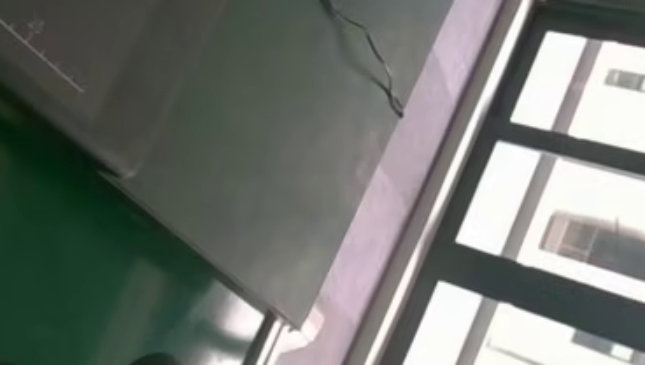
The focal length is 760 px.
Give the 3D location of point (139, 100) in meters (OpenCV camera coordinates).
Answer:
(-0.089, -0.039, 0.363)

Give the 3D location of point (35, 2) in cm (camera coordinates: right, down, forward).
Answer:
(-11.5, -7.2, 29.8)

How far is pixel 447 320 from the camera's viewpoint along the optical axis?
2.101 m

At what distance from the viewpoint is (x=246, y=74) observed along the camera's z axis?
482 mm

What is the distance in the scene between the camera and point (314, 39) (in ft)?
1.755

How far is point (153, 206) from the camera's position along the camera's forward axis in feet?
1.446

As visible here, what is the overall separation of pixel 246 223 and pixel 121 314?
0.106 metres

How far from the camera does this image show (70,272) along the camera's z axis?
0.446 m

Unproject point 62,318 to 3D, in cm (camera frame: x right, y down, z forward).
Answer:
(-16.0, 8.3, 44.8)

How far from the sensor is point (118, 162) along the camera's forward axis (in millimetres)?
365

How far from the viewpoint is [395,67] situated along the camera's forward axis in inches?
25.42

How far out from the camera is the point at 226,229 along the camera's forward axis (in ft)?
1.677

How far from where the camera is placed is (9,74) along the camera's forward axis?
29.8cm
